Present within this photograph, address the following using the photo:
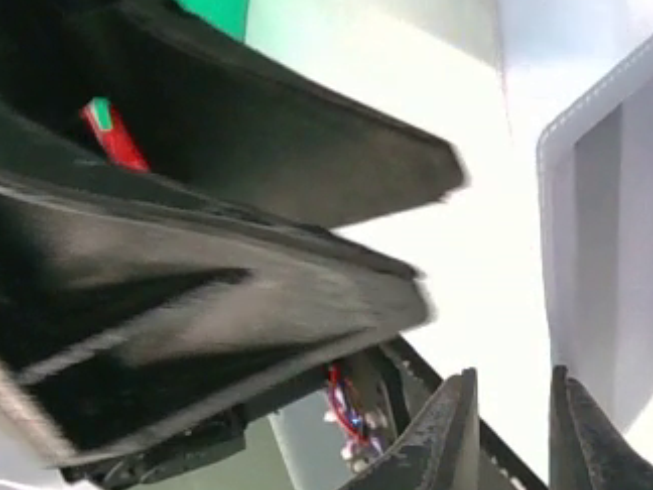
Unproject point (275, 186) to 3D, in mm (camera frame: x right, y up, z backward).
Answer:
(-12, 15, -233)

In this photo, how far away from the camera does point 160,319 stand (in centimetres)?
18.5

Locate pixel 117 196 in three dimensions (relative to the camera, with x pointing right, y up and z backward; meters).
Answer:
(-0.037, 0.008, -0.171)

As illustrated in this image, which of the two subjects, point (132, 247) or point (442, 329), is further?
point (442, 329)

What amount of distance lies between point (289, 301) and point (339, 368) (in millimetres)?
337

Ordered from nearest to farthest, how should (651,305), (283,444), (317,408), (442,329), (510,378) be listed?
(651,305) → (510,378) → (442,329) → (317,408) → (283,444)

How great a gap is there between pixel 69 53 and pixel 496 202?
0.406ft

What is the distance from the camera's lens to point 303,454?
87.3cm

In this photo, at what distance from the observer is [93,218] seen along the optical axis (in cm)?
17.7

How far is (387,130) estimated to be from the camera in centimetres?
21.5

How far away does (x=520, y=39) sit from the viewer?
8.68 inches

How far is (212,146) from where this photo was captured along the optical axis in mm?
232

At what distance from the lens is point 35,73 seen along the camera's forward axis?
22.4cm

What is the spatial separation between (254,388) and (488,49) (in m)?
0.114

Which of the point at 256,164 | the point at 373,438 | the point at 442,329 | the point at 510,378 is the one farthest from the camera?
the point at 373,438

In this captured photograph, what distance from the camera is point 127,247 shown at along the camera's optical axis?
180 millimetres

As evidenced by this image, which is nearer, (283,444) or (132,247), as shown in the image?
(132,247)

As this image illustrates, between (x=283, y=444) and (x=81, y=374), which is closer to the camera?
(x=81, y=374)

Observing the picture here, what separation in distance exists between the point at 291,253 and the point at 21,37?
0.094 m

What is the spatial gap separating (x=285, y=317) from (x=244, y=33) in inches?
11.80

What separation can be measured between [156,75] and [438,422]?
14.0cm

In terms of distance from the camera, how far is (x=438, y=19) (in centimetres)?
25.9

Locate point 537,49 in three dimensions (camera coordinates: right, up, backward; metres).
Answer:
(0.052, 0.049, -0.213)
